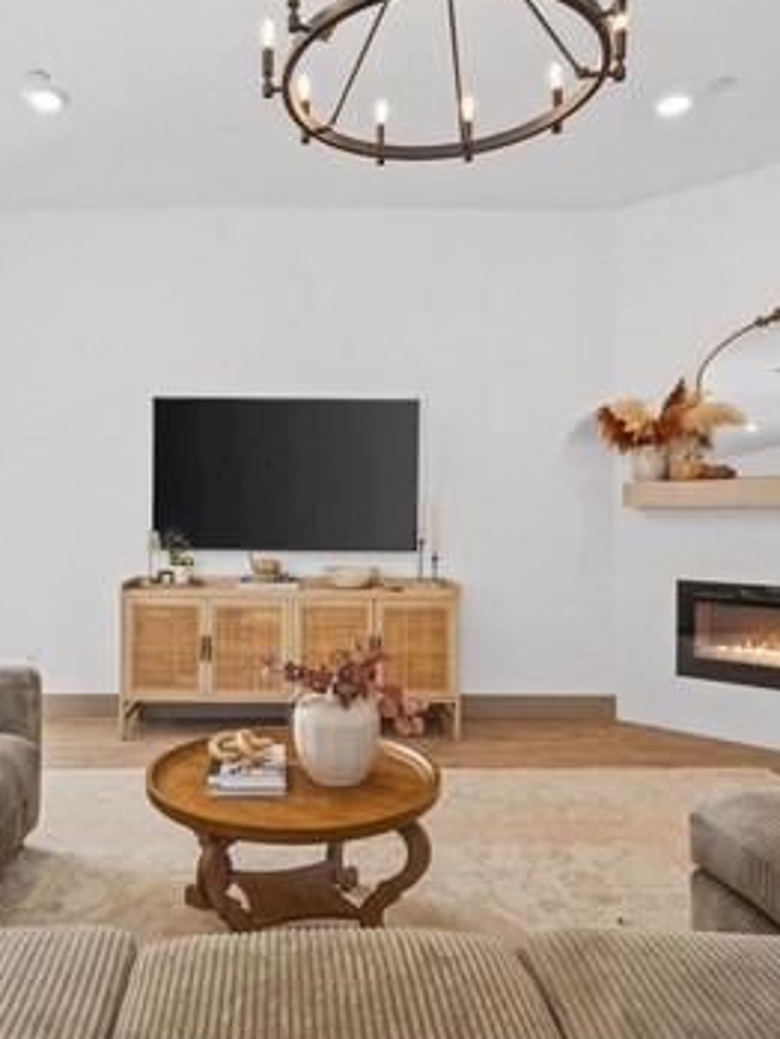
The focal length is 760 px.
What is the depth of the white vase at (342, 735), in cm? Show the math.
Edge pixels: (330, 695), (330, 788)
True span: about 23.4 cm
Apparent span = 788 - 695 = 93 px
Depth = focal length * true span / apparent span = 760 * 23.4 / 93 = 191.2 cm
